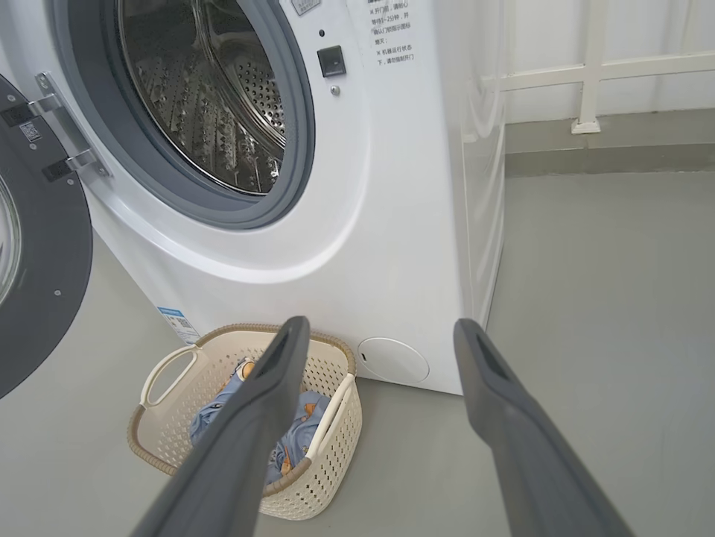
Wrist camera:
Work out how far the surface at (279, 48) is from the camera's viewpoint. about 31.4 cm
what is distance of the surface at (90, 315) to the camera about 100.7 cm
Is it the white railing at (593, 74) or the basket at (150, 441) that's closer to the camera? the basket
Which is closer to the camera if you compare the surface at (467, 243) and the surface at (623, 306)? the surface at (467, 243)
